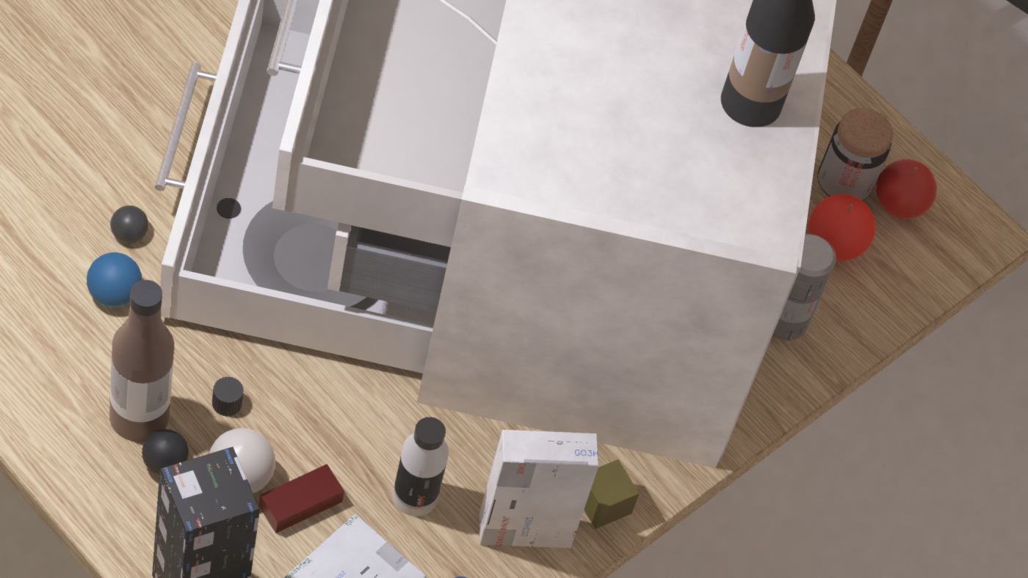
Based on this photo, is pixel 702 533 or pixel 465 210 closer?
pixel 465 210

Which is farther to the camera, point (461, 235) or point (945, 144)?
point (945, 144)

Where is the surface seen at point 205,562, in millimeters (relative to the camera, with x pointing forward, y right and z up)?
(2577, -285, -254)

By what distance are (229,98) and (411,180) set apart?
1.013ft

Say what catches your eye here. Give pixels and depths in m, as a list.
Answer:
- block (301, 498): 2.760 m
- coin (228, 207): 2.938 m

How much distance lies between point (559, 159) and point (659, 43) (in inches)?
7.01

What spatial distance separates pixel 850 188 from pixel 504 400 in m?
0.491

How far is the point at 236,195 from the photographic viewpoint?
295.1 cm

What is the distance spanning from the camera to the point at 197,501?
2.526 meters

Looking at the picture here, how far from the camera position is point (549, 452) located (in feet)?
8.717

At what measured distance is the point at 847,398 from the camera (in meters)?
3.838

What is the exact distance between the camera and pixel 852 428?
150.12 inches

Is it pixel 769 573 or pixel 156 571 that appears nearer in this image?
pixel 156 571

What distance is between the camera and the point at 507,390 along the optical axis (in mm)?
2818

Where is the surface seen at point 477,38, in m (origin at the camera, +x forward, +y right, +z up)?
(2.811, -0.037, 0.253)

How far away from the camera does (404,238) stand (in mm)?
2809

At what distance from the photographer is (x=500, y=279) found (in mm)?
2657

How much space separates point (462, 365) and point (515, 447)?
0.544 feet
